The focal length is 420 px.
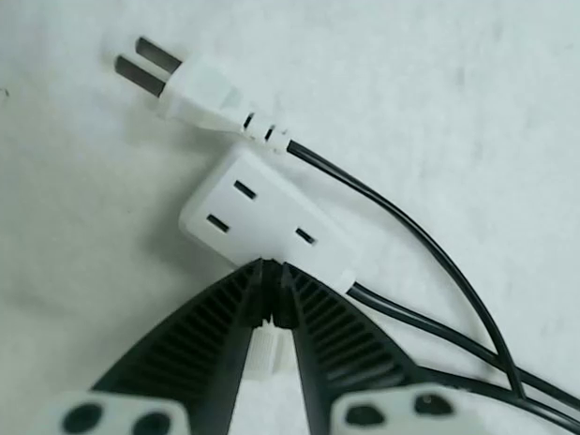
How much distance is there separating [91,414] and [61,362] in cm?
7.2

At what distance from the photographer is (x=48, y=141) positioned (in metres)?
0.131

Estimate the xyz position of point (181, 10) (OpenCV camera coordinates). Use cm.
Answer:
(-3.6, -6.8, 14.0)

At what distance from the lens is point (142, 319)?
0.454 ft

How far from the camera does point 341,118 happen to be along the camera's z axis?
0.154m

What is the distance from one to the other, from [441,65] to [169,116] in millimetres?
104

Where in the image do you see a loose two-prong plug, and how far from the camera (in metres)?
[190, 89], 0.122 metres

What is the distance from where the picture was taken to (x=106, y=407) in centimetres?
7.5

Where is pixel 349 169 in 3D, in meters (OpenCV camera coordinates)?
(0.022, -0.018, 0.156)

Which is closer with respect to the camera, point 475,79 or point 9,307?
point 9,307

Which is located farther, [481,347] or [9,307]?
[481,347]

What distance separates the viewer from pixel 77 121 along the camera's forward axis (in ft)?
0.435

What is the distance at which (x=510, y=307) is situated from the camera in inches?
6.88

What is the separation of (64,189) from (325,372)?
0.097m

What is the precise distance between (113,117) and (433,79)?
11.6cm

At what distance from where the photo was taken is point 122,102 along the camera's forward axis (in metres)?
0.135

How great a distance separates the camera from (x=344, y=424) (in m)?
0.073
